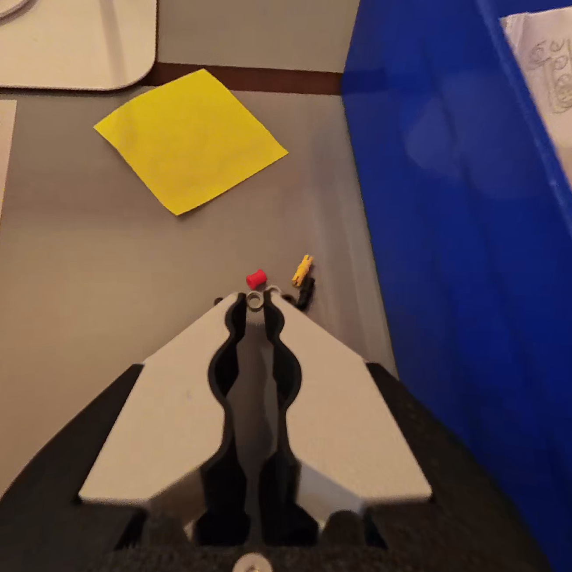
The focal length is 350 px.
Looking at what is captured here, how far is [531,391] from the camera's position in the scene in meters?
0.084

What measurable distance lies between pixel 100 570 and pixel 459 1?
0.508ft

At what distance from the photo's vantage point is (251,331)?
161 millimetres

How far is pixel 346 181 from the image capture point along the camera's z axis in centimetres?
21.2

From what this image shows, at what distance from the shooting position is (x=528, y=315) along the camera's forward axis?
0.085 m

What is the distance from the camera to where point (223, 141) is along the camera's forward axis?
20.8 cm

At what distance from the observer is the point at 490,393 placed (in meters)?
0.099

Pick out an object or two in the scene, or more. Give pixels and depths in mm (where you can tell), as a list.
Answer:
- black pin (306, 293): 168 mm
- yellow pin (302, 268): 174 mm
- blue bin (453, 231): 117 mm
- small grey bush (254, 301)
- yellow paper square (189, 140): 204 mm

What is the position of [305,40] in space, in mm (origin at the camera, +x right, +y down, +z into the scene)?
(10, -158, 261)

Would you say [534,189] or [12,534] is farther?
[534,189]

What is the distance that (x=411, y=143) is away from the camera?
0.479 ft

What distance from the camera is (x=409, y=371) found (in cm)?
14.9

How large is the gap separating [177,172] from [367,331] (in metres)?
0.128

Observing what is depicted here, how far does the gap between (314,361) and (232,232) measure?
0.106 meters

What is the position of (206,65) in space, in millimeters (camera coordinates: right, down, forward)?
(-51, -133, 236)

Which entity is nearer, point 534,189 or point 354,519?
point 354,519
